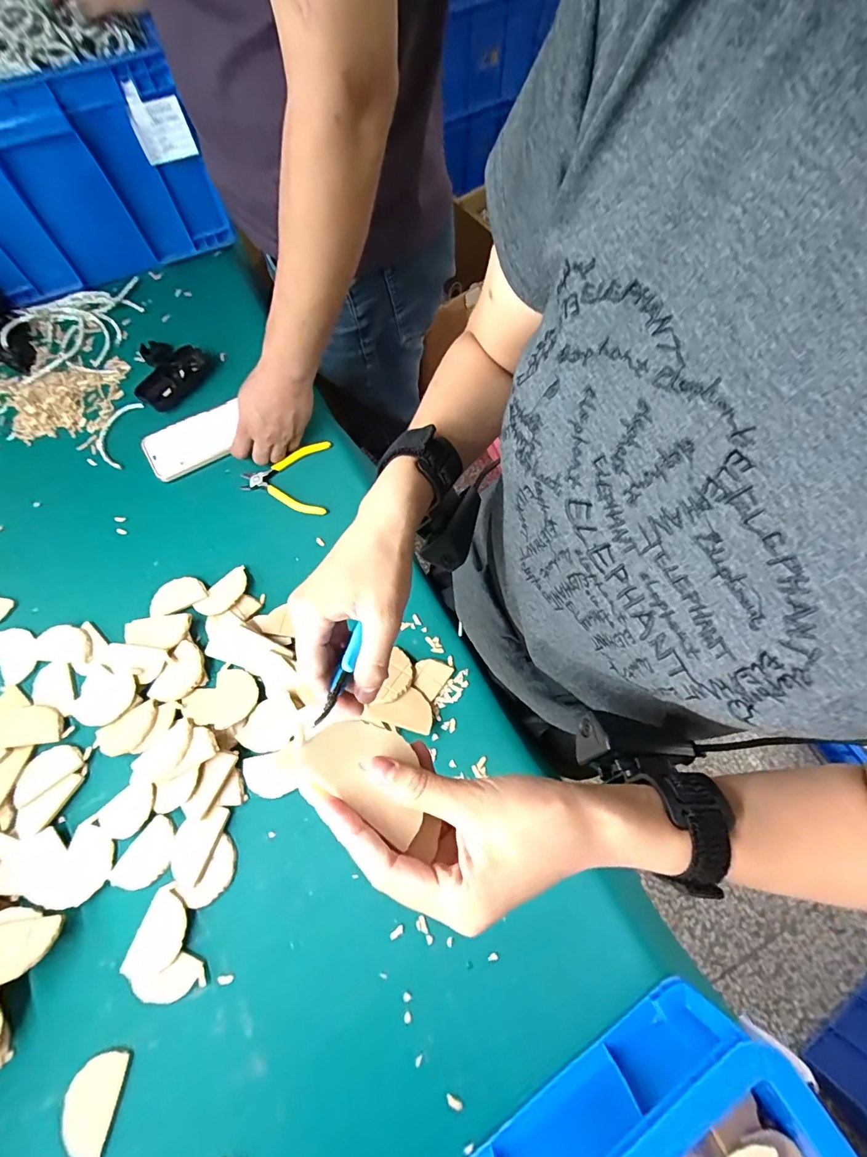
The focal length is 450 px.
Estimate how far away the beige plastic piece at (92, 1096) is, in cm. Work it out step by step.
Edge pixels: (107, 1050), (75, 1156)
Actual size across the view ≈ 9.6 cm
Size in the image = √((107 - 75)² + (1156 - 1050)²) = 111 px
Depth = focal length × actual size / size in the image = 450 × 9.6 / 111 = 38.9 cm
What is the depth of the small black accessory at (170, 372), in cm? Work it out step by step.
Edge pixels: (143, 359), (215, 359)
Actual size across the view ≈ 10.7 cm
Size in the image = 215 - 143 = 72 px
Depth = focal length × actual size / size in the image = 450 × 10.7 / 72 = 66.9 cm
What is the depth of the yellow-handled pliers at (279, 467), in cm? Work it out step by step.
Edge pixels: (248, 488), (331, 443)
Actual size across the view ≈ 12.8 cm
Size in the image = √((331 - 248)² + (488 - 443)²) = 94 px
Depth = focal length × actual size / size in the image = 450 × 12.8 / 94 = 61.3 cm
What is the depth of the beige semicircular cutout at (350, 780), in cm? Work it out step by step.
Edge pixels: (304, 740), (420, 829)
Actual size across the view ≈ 7.5 cm
Size in the image = √((420 - 304)² + (829 - 740)²) = 146 px
Depth = focal length × actual size / size in the image = 450 × 7.5 / 146 = 23.1 cm
